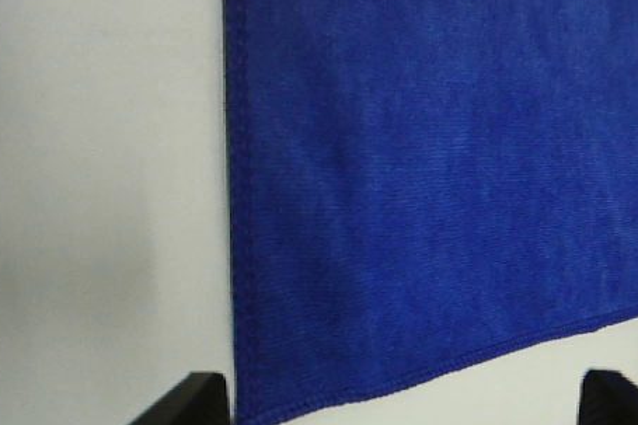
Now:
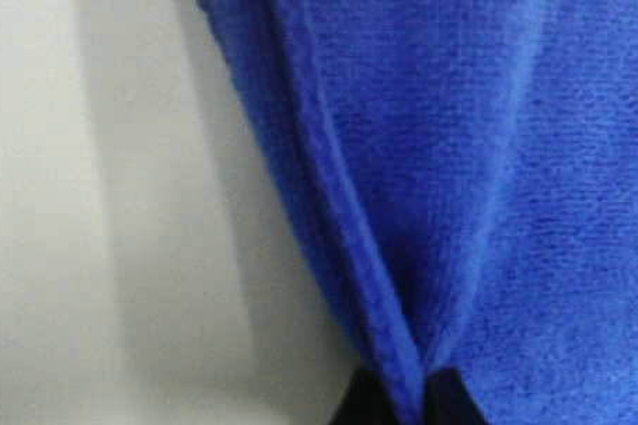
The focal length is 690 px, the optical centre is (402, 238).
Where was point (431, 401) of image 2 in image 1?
on the gripper
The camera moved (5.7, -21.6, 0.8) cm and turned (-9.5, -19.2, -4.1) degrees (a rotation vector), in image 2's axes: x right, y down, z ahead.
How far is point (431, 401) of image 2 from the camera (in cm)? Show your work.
In image 1: it moves with the camera, so can't triangulate
Depth by eye ≈ 10.3 cm
